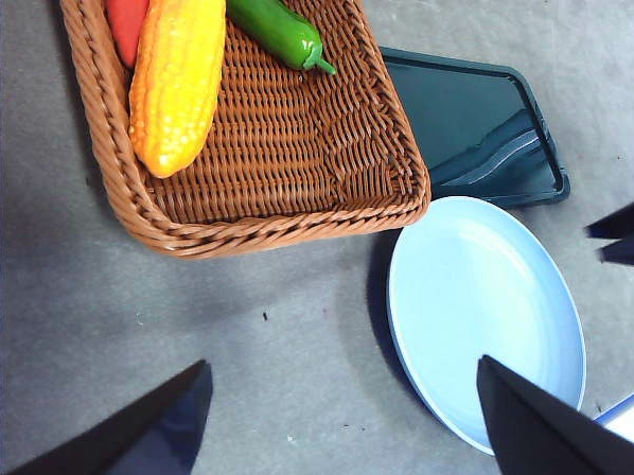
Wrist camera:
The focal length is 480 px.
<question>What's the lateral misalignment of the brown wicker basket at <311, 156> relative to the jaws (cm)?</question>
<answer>2.7 cm left.</answer>
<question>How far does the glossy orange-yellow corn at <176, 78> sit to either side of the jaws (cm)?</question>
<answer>9.4 cm left.</answer>
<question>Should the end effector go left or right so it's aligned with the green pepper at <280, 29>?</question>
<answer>Left.</answer>
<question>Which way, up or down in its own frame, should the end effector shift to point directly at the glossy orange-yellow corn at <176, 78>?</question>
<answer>Up.</answer>
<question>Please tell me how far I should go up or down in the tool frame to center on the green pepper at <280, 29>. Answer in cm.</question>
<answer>10.1 cm up.</answer>
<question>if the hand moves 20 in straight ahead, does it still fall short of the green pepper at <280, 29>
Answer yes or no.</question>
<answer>No.</answer>
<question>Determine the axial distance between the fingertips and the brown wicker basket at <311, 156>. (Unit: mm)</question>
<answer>About 254 mm.</answer>
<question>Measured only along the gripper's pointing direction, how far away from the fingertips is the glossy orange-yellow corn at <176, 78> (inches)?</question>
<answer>About 6.9 in.</answer>
